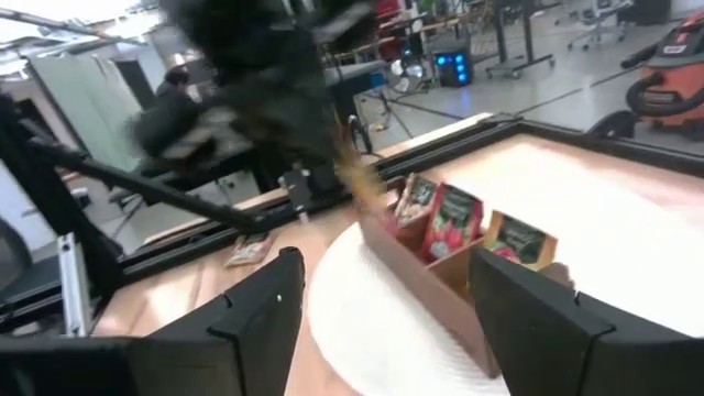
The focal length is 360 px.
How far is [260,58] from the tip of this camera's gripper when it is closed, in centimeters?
16.5

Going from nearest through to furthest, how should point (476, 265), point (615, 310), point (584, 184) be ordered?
1. point (615, 310)
2. point (476, 265)
3. point (584, 184)

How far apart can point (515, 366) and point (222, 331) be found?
0.065 m

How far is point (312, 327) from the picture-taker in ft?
1.141

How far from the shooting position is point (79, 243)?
1.630 ft

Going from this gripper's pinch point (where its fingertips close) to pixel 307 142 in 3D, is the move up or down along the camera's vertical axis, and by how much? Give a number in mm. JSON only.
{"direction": "up", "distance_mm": 54}

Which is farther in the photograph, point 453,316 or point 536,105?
point 536,105

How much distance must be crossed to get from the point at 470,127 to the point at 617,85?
10.815ft

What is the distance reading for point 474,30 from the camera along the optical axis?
4.167 meters

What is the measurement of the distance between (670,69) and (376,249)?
2.535m

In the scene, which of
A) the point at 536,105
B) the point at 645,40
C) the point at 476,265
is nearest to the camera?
the point at 476,265

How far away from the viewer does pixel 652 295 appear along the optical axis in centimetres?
27.2

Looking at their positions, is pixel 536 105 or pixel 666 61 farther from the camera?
pixel 536 105

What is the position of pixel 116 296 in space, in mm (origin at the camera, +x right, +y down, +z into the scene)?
(-350, 142, 520)

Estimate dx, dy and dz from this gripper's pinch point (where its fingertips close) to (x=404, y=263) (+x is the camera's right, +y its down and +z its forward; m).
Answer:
(0.038, 0.042, 0.233)

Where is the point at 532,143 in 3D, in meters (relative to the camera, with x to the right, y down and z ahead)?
(0.295, -0.093, 0.583)

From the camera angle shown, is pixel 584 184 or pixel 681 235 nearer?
pixel 681 235

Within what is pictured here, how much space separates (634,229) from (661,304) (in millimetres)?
101

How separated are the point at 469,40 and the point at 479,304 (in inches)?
185.67

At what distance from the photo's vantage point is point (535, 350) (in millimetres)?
74

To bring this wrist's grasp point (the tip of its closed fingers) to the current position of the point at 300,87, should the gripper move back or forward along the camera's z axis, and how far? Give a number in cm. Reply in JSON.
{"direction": "forward", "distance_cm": 10.9}

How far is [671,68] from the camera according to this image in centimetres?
201.7

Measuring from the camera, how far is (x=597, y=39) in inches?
153.91

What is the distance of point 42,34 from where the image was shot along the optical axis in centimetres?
345.9

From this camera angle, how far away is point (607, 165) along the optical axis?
18.16 inches

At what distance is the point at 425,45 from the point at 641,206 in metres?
4.273

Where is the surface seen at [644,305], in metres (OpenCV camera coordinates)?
(0.221, 0.080, 0.268)
